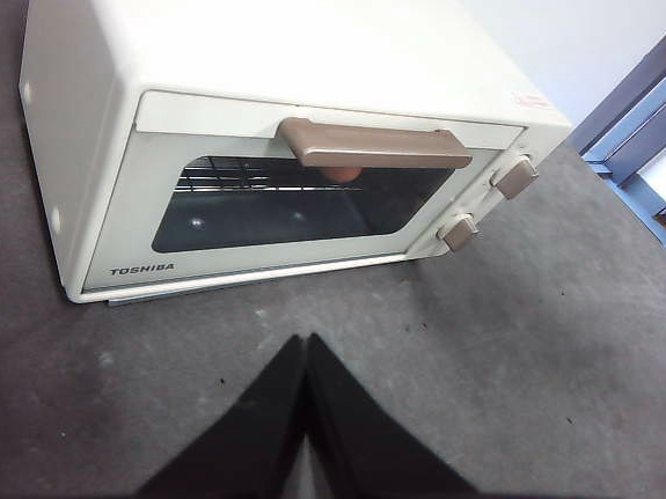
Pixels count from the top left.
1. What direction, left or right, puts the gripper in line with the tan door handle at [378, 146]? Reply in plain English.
In this image, the tan door handle at [378, 146] sits on the gripper's right.
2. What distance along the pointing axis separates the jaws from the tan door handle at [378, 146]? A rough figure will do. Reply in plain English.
In the gripper's forward direction, the gap from the tips to the tan door handle at [378, 146] measures 0.18 m.
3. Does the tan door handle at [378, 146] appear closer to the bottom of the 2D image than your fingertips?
No.
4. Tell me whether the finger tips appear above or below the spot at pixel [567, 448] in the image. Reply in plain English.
The finger tips appear above the spot at pixel [567, 448] in the image.
